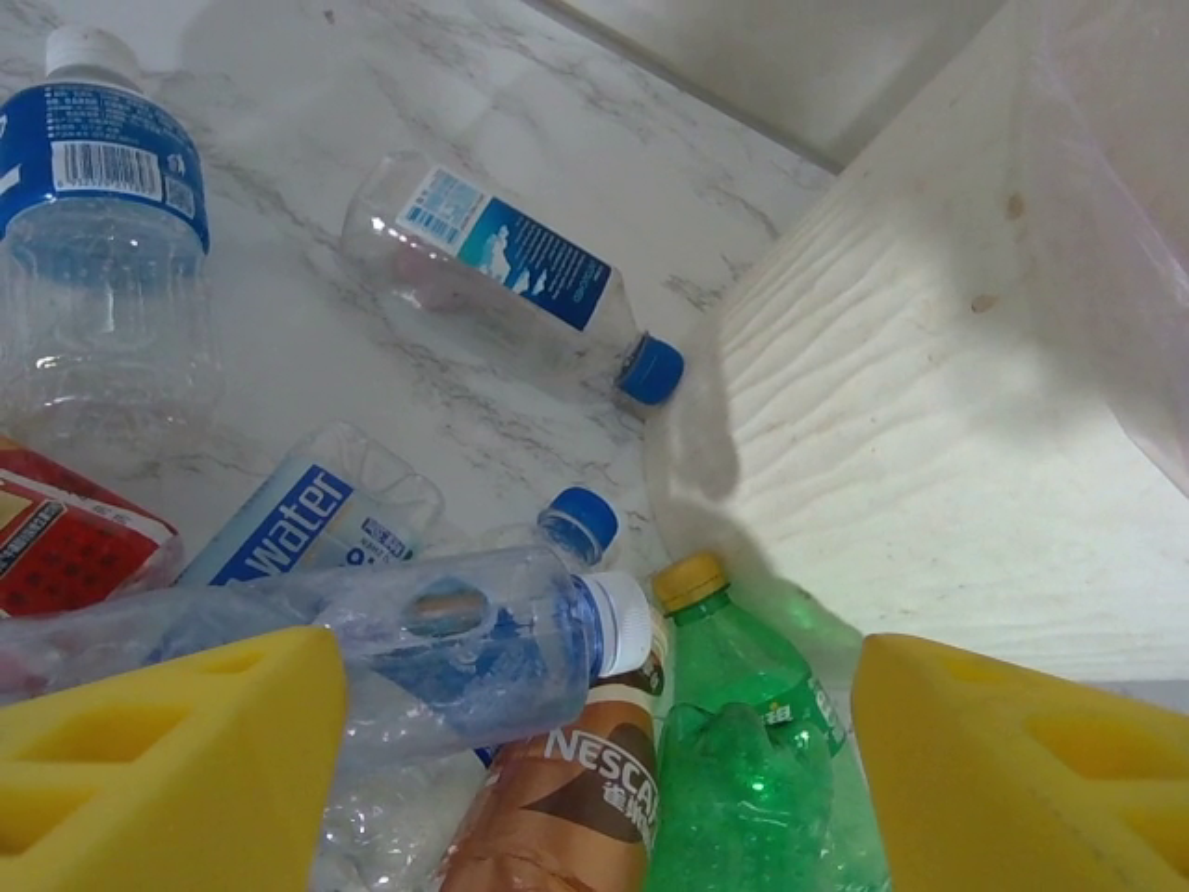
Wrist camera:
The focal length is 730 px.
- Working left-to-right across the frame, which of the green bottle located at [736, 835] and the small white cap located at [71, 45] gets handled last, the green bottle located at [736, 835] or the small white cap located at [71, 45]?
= the green bottle
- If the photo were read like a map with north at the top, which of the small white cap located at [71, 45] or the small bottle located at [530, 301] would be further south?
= the small bottle
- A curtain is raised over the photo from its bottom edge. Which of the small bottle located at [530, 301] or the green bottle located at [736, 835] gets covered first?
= the green bottle
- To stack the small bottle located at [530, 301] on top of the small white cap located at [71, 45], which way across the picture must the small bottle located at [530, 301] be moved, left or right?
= left
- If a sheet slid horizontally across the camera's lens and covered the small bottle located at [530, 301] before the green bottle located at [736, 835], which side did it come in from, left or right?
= left
